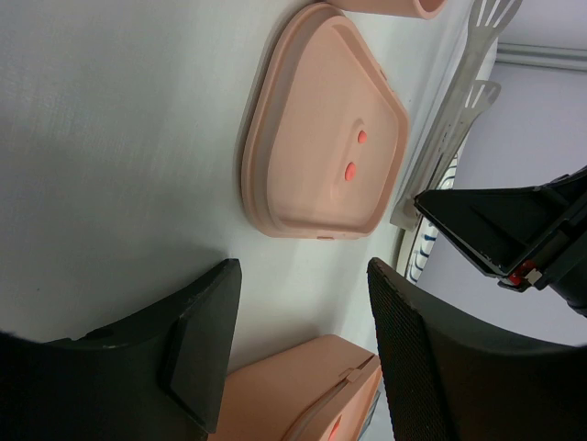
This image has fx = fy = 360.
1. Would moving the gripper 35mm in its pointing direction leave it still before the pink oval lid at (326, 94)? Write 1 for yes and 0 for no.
1
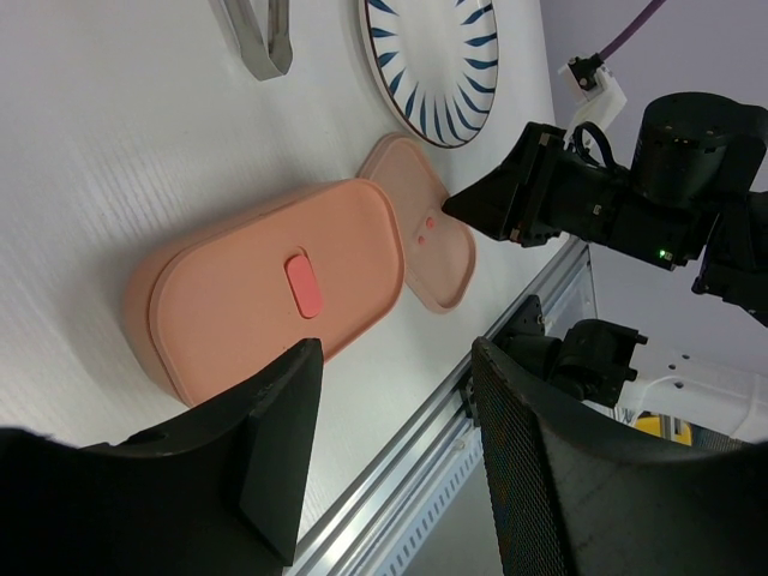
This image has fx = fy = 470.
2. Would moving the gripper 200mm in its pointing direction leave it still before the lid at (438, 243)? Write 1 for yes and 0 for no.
1
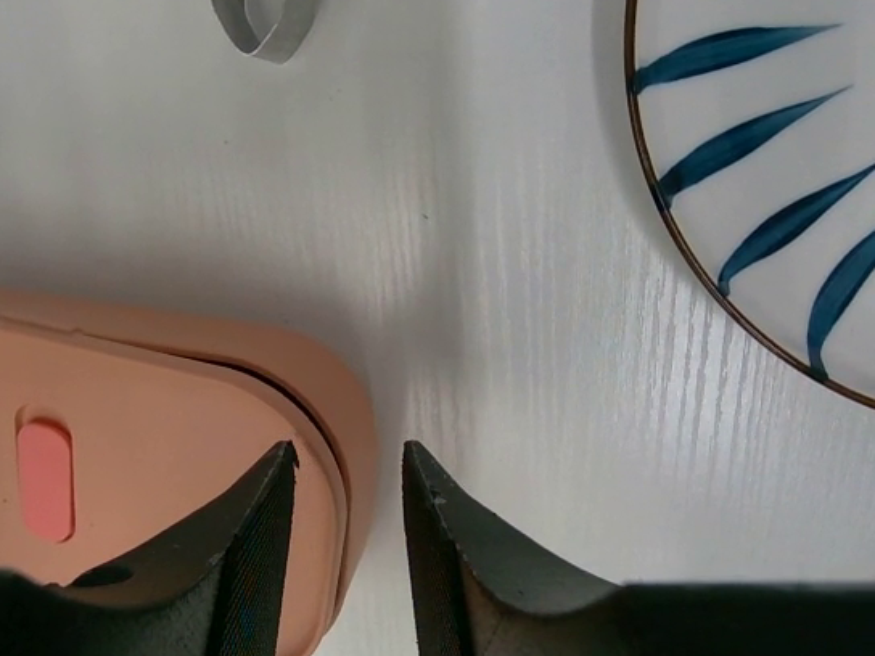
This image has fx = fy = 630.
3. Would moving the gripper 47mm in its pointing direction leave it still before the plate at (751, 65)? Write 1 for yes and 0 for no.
1
